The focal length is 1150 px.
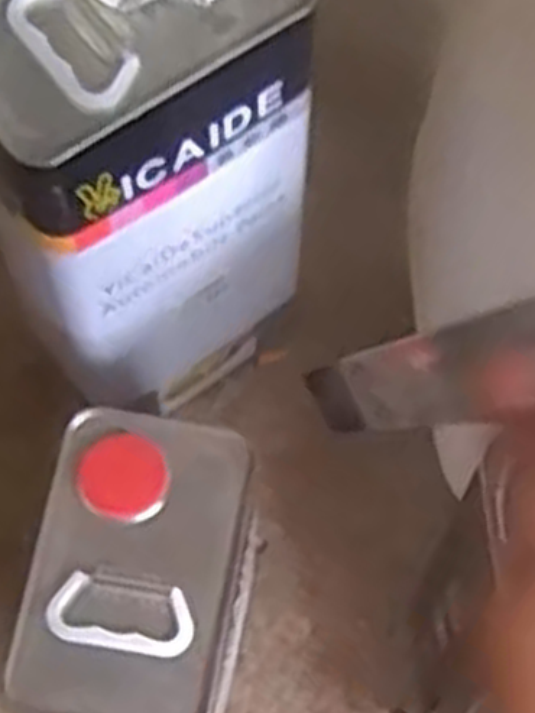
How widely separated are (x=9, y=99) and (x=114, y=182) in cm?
5.9

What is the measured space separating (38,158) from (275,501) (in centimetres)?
33.2

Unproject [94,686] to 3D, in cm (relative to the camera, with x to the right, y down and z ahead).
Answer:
(-8.8, 16.7, 56.9)

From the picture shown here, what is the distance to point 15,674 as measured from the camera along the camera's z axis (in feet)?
1.88

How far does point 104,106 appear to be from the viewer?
1.767 ft

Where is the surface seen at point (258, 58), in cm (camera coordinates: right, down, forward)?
(-0.4, -13.6, 56.5)

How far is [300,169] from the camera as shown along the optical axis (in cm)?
66.6

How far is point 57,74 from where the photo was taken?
0.54m

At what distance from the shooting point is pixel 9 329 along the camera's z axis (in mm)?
861

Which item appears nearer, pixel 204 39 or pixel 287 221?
pixel 204 39

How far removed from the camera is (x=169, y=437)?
0.62 metres

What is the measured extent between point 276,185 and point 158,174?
10.1 cm

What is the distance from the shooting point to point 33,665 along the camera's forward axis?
1.885 ft

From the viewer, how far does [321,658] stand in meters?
0.74

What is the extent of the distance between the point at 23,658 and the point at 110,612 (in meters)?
0.05

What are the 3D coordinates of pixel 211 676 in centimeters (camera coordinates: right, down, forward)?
(-2.9, 16.3, 57.3)

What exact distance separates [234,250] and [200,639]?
23.3cm

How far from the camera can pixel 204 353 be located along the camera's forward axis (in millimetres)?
775

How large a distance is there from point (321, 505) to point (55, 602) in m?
0.26
